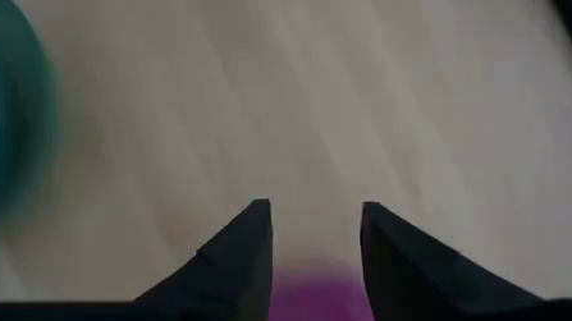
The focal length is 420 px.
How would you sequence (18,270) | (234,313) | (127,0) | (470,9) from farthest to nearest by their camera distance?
1. (470,9)
2. (127,0)
3. (18,270)
4. (234,313)

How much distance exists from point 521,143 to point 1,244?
0.409 metres

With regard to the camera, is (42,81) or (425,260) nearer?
(425,260)

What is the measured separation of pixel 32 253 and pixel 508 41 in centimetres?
42.3

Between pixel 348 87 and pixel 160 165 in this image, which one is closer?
pixel 160 165

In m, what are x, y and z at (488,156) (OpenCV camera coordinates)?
(0.172, -0.003, 0.359)

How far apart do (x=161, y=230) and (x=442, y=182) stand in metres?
0.223

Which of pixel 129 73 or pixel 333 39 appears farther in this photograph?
pixel 333 39

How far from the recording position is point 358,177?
324 mm

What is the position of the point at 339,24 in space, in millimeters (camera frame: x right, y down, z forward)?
(44, -112, 340)

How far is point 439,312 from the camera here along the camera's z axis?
63 millimetres

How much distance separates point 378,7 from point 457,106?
0.109 meters

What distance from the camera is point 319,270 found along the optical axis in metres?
0.305

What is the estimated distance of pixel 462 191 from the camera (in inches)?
13.68

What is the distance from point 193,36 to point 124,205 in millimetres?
133

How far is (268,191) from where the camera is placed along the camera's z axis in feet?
0.994

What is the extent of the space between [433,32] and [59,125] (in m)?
0.309

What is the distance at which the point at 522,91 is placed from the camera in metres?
0.380

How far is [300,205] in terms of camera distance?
30.8cm

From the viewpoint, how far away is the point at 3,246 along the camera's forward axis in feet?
0.826

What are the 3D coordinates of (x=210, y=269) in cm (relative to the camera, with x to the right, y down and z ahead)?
(-1.3, 1.8, 6.9)

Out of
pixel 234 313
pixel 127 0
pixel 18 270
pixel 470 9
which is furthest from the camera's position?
pixel 470 9

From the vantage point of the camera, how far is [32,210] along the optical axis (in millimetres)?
259
